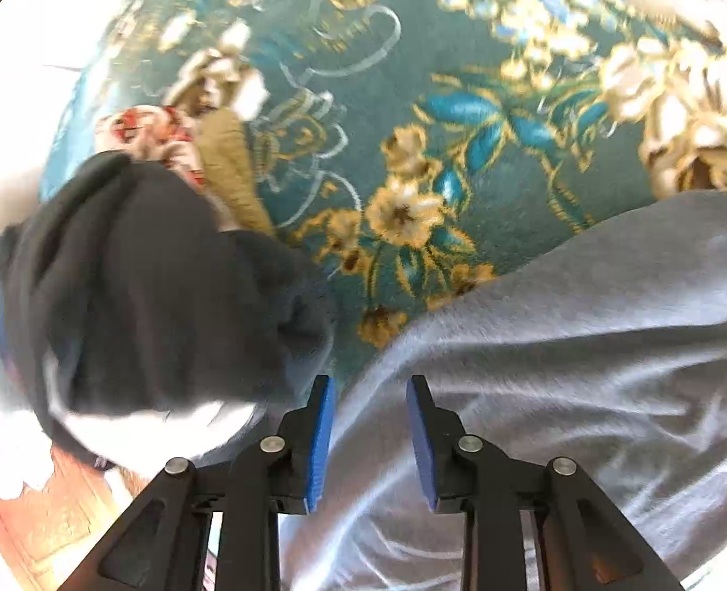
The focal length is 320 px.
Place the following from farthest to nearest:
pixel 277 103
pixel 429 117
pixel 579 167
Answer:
pixel 277 103
pixel 429 117
pixel 579 167

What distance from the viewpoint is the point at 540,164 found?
0.137 metres

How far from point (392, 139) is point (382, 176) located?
0.91 inches

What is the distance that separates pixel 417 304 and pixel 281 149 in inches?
5.40

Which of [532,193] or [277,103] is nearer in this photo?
[532,193]

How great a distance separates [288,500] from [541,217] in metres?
0.162

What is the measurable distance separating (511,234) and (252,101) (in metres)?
0.206

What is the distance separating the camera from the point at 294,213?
200 millimetres

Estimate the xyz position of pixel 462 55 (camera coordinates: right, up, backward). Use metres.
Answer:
(0.057, 0.141, -0.140)

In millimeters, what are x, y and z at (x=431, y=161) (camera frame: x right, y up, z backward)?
(37, 73, -161)

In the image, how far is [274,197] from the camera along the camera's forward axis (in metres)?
0.205

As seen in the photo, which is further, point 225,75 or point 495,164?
point 225,75

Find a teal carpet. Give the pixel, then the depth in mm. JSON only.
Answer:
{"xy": [473, 165], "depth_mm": 152}

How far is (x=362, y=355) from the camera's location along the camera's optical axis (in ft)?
0.637

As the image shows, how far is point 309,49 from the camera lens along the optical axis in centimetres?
17.7

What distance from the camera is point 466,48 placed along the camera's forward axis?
0.138m

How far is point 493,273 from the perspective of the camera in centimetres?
15.7

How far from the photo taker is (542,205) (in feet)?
0.461
